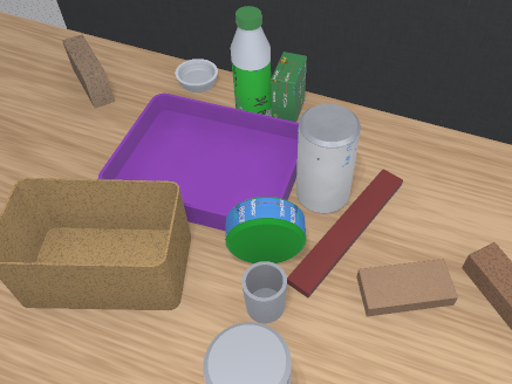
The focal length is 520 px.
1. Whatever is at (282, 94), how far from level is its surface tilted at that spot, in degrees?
roughly 90°
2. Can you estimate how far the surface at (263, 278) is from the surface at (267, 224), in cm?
roughly 6 cm
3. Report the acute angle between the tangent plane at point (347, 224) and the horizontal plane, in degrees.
roughly 0°
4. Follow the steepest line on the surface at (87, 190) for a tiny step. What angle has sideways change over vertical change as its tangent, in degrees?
roughly 0°
